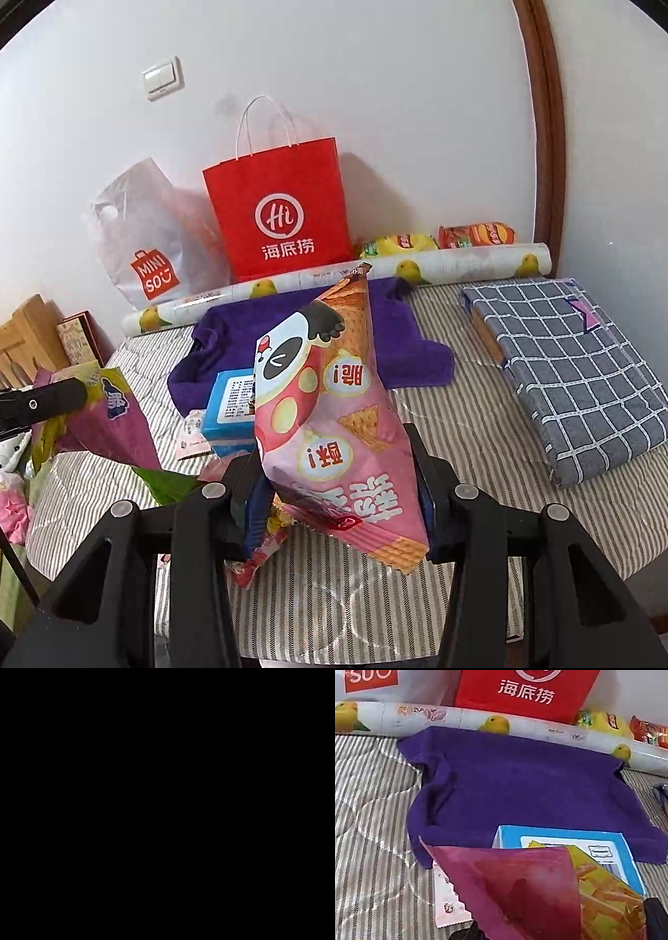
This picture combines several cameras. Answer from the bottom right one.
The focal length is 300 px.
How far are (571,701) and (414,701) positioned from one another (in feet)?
0.905

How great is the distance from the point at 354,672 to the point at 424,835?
0.296 metres

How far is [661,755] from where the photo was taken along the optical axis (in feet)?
1.889

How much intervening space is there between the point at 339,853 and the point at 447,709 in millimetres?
266

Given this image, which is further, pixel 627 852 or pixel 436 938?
pixel 627 852

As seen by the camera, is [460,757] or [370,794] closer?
[370,794]

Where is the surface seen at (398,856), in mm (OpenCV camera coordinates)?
(-119, 55, 329)

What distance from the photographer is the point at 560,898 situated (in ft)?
0.326

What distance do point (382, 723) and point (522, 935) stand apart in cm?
42.9

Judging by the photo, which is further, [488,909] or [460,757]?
[460,757]

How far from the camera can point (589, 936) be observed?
0.301 feet

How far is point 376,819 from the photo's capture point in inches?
14.00

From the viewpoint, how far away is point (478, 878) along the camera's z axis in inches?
4.05

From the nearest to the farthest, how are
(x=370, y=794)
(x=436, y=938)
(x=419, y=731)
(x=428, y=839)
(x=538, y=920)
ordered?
(x=538, y=920) < (x=436, y=938) < (x=428, y=839) < (x=370, y=794) < (x=419, y=731)

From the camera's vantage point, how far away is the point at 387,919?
0.898 ft

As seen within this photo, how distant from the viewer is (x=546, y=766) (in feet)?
1.663

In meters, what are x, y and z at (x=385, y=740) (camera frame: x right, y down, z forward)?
(-0.193, -0.104, 0.463)

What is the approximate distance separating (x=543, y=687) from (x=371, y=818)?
1.136 ft

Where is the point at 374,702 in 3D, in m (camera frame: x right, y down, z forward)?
(-0.207, -0.159, 0.430)

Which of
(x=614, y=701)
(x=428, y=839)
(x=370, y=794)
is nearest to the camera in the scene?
(x=428, y=839)

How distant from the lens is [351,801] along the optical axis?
0.365m

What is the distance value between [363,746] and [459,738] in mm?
157

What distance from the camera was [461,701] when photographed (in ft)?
1.666
